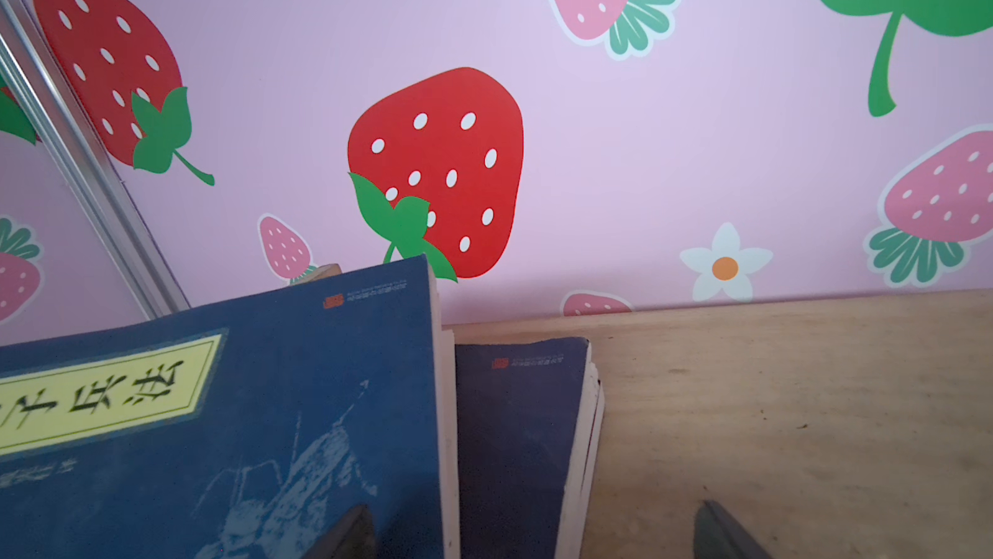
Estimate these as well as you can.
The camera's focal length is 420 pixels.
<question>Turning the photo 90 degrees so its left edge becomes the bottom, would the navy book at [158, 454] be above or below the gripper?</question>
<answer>below</answer>
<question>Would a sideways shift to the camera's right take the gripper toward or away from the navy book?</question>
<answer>away from</answer>
